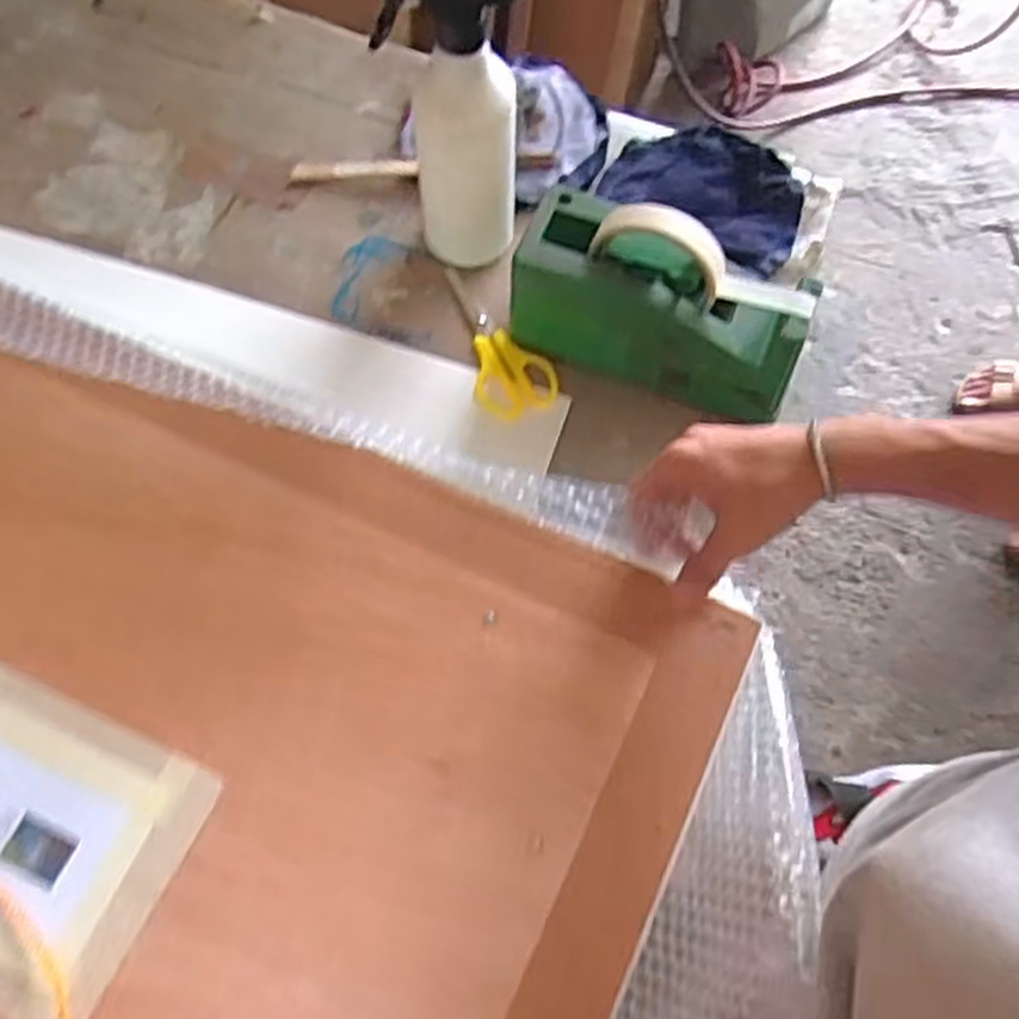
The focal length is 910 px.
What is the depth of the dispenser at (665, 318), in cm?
62.3
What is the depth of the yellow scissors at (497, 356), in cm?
68.5
